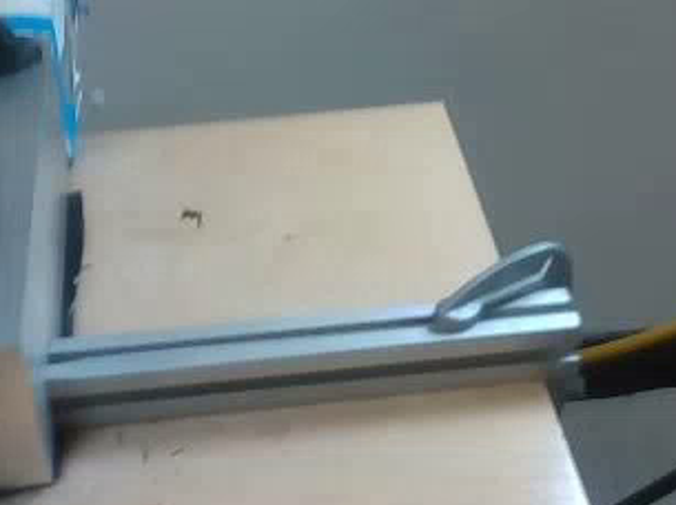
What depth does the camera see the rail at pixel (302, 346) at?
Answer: 23.7 inches.
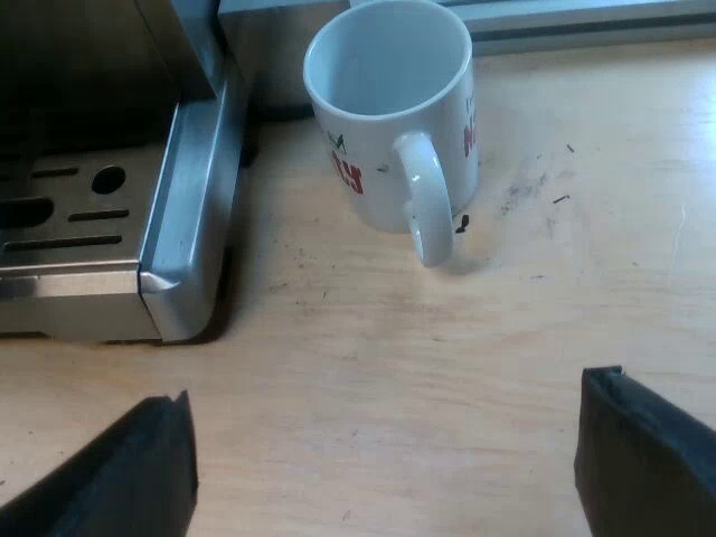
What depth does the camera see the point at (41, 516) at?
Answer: 2.8 inches.
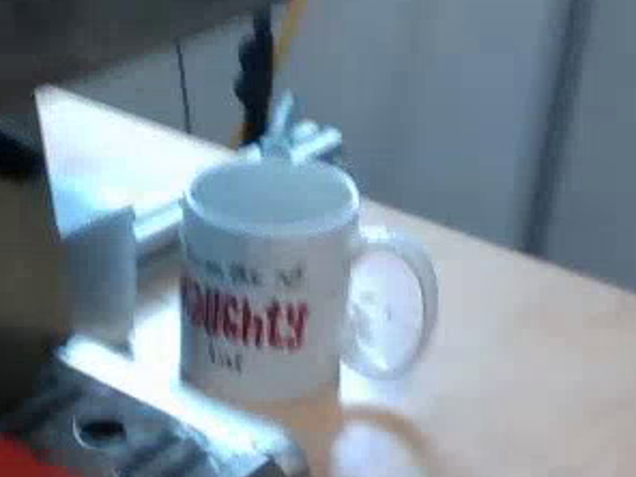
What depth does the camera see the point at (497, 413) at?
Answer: 24.2 inches.
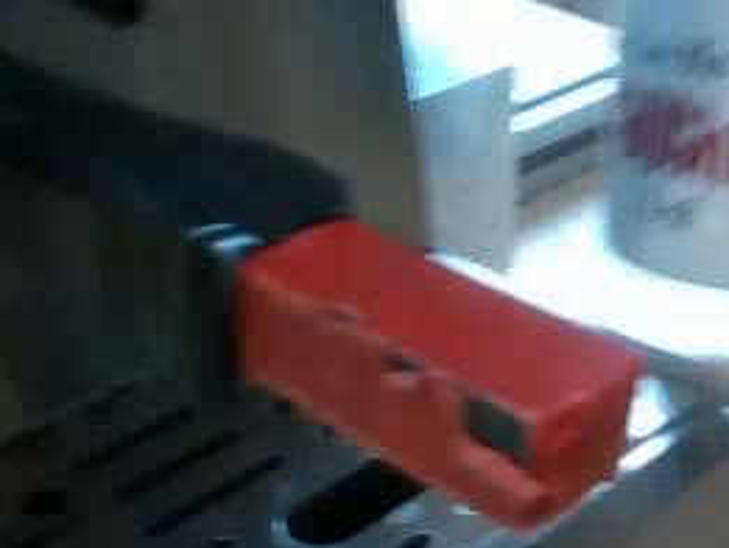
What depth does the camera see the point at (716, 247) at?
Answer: 18.8 inches.
